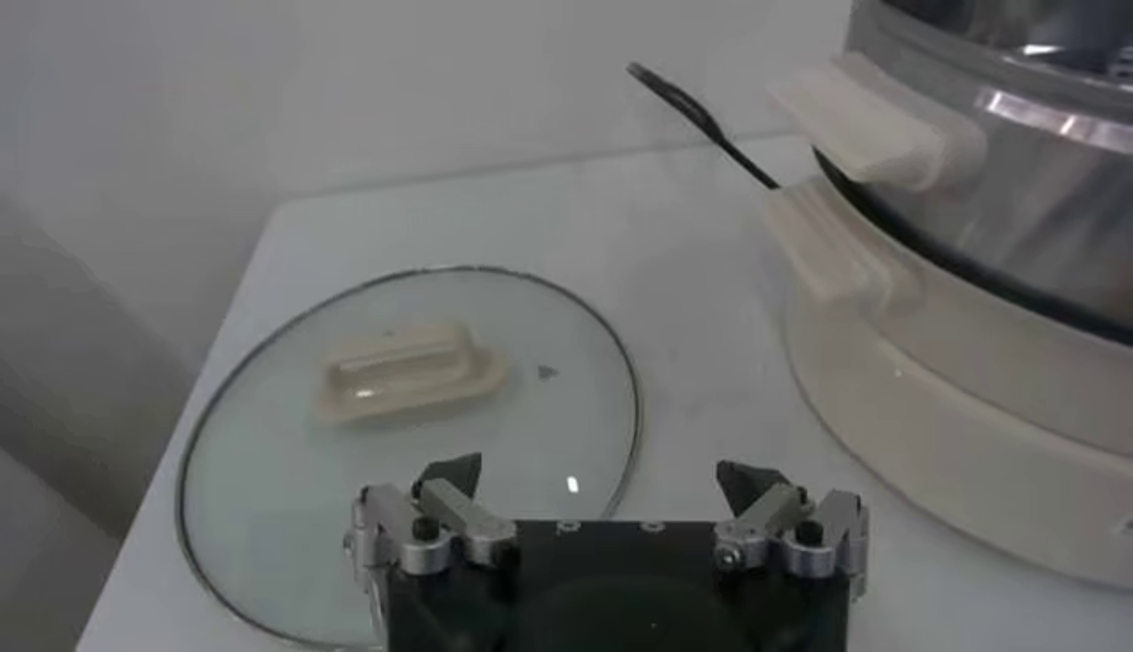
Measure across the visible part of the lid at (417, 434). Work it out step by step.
Real span: about 27.9 cm
Opposite edges: (188, 561), (610, 329)
Span in the image = sqrt((610 - 188)^2 + (561 - 329)^2) = 482 px
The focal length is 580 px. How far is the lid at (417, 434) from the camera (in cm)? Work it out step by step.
Distance = focal length * real span / span in the image = 580 * 27.9 / 482 = 33.6 cm
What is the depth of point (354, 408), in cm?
32.8
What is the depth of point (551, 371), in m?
0.38
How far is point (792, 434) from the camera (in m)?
0.34
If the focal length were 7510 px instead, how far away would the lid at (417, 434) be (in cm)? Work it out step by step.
Distance = focal length * real span / span in the image = 7510 * 27.9 / 482 = 434.7 cm
